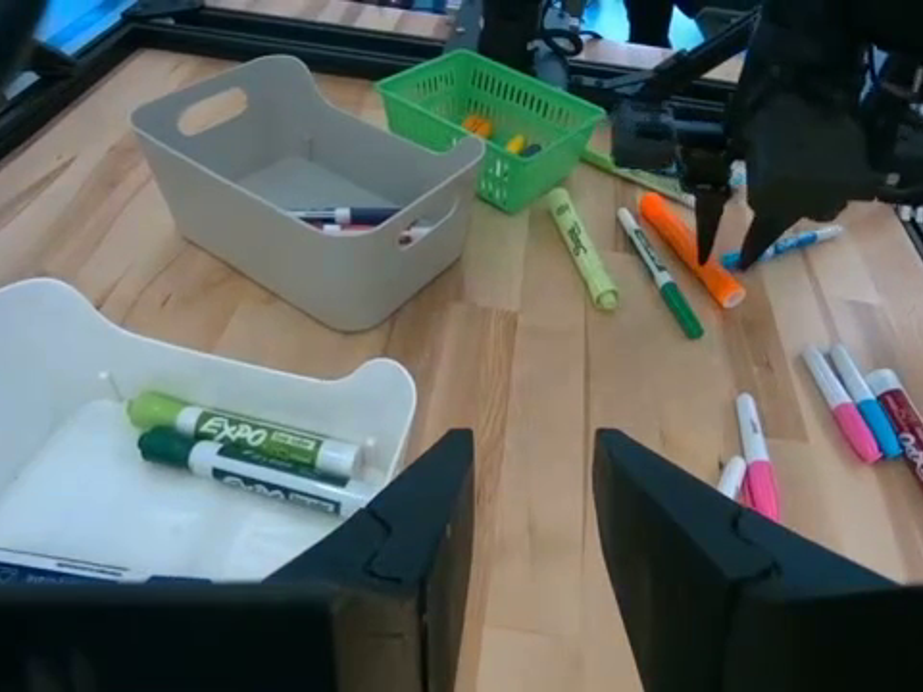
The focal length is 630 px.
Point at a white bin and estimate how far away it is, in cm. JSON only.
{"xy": [295, 154], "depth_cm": 49.5}
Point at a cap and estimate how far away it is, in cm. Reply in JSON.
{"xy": [154, 410], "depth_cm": 31.1}
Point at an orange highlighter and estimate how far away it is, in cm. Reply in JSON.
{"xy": [658, 214], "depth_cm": 47.9}
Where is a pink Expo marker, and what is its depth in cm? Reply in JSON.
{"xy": [850, 421], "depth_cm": 35.9}
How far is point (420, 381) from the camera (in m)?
0.364
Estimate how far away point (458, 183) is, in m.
0.376
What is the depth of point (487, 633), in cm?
27.3
